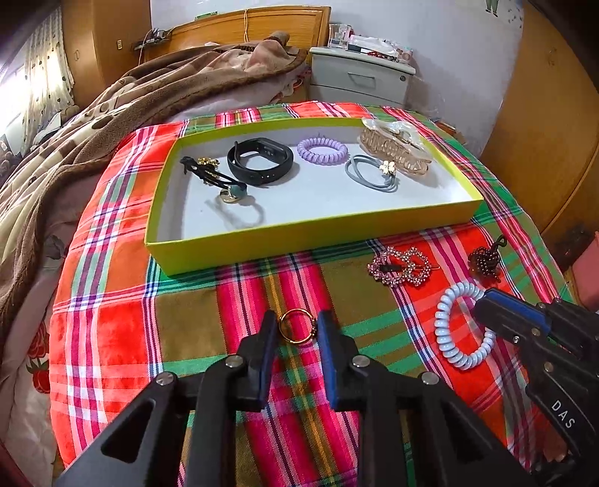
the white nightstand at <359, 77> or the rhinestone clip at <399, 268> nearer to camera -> The rhinestone clip
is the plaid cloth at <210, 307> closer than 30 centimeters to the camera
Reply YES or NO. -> YES
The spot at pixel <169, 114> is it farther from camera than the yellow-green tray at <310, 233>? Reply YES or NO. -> YES
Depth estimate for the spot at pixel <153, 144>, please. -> 23.8 centimeters
